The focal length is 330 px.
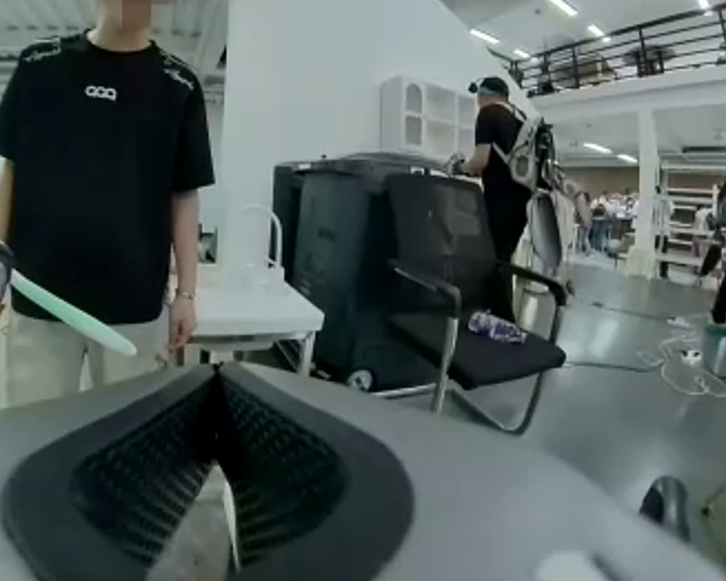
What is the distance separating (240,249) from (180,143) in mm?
995

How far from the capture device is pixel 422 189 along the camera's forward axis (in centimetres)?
138.7

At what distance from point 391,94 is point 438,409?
102.14 inches

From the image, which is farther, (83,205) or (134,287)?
(134,287)

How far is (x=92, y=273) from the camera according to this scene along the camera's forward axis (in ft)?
1.81

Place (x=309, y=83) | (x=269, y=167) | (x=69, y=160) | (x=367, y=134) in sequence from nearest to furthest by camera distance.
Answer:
(x=69, y=160), (x=269, y=167), (x=309, y=83), (x=367, y=134)

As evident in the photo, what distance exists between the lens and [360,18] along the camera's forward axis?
8.006 ft

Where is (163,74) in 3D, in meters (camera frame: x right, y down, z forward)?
(-0.405, -0.468, 0.534)

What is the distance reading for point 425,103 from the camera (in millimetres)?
2786

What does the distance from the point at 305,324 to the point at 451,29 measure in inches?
141.44

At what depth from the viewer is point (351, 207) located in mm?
1399

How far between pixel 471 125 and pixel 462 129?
139 millimetres

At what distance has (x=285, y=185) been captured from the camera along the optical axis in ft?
5.98

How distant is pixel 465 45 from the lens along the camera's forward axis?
318.9 cm

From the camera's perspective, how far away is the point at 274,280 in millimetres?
1255

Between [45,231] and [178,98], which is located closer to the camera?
[45,231]

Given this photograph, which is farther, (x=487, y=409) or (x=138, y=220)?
(x=487, y=409)

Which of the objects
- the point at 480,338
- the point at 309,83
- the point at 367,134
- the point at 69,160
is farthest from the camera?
the point at 367,134

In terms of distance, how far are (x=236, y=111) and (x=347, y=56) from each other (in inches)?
61.24

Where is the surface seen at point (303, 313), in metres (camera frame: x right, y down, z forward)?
(-0.190, 0.079, 1.118)

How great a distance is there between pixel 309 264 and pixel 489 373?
0.91 m

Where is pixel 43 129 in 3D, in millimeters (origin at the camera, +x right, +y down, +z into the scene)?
(-615, -302, 403)

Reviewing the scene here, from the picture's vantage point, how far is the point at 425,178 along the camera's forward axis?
55.30 inches
